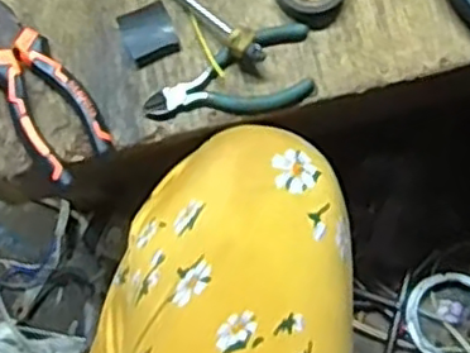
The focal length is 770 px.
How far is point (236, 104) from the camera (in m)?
0.51
